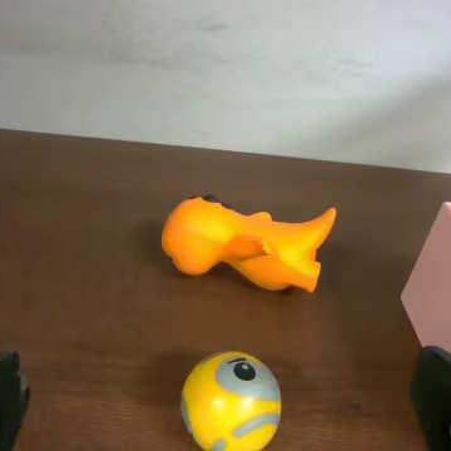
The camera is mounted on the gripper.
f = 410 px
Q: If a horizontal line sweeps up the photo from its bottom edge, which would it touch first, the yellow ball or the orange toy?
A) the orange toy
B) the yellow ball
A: B) the yellow ball
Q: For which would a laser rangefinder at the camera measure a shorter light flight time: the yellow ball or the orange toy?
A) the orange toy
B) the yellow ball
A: B) the yellow ball
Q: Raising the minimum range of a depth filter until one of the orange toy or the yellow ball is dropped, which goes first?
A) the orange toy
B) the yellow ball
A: B) the yellow ball
